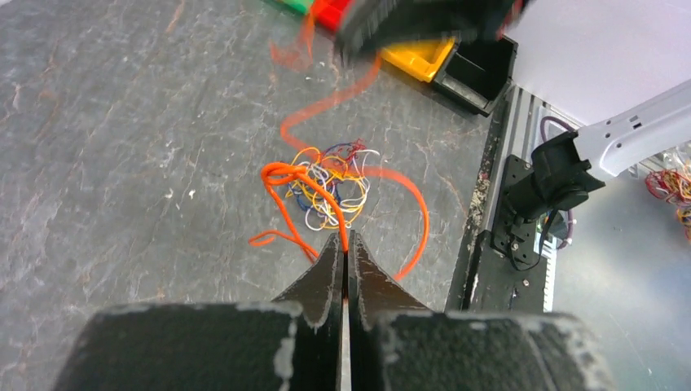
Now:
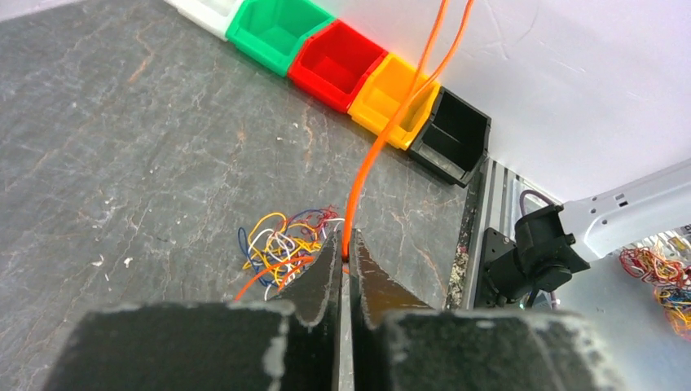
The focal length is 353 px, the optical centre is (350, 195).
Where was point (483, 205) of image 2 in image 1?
[507, 133]
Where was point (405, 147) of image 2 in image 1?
[429, 79]
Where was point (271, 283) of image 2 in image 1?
[310, 207]
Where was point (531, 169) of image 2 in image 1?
[557, 94]
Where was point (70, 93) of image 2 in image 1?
[120, 47]
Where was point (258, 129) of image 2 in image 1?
[288, 70]
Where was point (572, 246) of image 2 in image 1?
[588, 171]
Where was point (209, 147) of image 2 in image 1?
[245, 91]
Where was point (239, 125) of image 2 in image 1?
[270, 67]
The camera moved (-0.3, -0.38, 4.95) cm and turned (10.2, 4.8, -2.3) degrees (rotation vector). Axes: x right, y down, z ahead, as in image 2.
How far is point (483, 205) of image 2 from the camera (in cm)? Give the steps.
Same point in image 1: (507, 133)
Lens distortion: small
Corrected for the turn = (507, 133) rotated by (-10.2, -4.8, 2.3) degrees = (472, 203)
Shift in x = 472 - 483 = -11 px
Pixels from centre = 472 - 350 = 122 px
Depth = (focal length * move right - pixels from centre * move ahead) / shift = (353 * (-0.3) - 122 * 4.95) / (-11) = (-105.9 - 603.9) / (-11) = -709.8 / (-11) = 64.5 cm
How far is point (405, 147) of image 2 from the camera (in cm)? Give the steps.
Same point in image 1: (429, 79)
Lens distortion: small
Corrected for the turn = (429, 79) rotated by (-10.2, -4.8, 2.3) degrees = (399, 149)
Shift in x = 399 - 405 = -6 px, too small to triangulate
Depth ~ 59.9 cm
